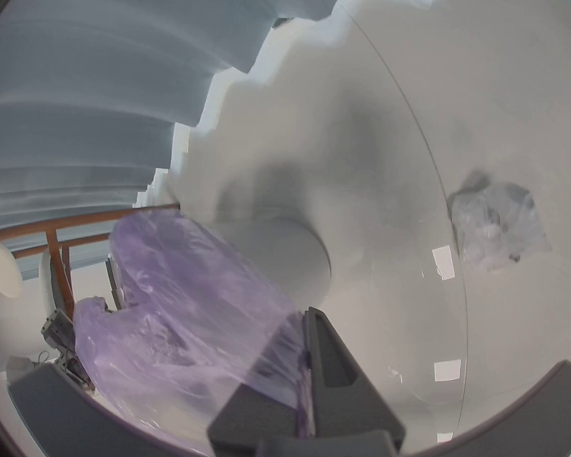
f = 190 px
Q: Work out how far point 354,316 is from the camera's viewpoint. (in millimetres) Roughly is fine.
A: Approx. 277 millimetres
Q: Which has more distance from the camera: point 292,73 or point 444,333?
A: Point 292,73
Q: Ranking point 261,113 and point 392,178 by distance from the camera, which comes out farther?
A: Point 261,113
Q: Could you estimate how far point 383,89 is from the camera in millimetres? Roughly is fine.
A: Approx. 188 millimetres
